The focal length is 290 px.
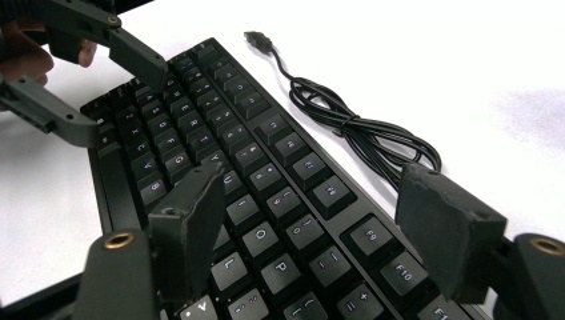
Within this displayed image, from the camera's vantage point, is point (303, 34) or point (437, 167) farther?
point (303, 34)

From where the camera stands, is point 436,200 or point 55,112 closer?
point 436,200

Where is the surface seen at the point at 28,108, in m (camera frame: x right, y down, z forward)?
(-0.127, -0.026, 0.144)

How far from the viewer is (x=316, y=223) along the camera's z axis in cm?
13.4

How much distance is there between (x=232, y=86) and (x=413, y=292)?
0.167 meters

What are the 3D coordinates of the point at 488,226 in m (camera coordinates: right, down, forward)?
(0.045, 0.014, 0.063)

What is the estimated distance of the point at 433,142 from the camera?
17.5 cm

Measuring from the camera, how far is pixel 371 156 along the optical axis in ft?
0.544

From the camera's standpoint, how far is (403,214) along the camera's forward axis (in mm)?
93

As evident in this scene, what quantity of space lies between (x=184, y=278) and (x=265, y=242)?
7.3cm

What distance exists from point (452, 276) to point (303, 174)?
3.52 inches

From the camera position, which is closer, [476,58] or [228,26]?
[476,58]

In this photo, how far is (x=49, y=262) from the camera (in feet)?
0.561

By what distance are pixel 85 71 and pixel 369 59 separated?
28.2 centimetres

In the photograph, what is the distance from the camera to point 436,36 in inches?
9.23

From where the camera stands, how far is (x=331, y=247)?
0.126m

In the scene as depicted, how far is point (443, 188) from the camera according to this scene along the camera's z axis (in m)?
0.077

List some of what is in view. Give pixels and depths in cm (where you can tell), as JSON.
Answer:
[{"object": "keyboard", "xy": [220, 134], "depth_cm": 18.5}, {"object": "cable", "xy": [360, 127]}]
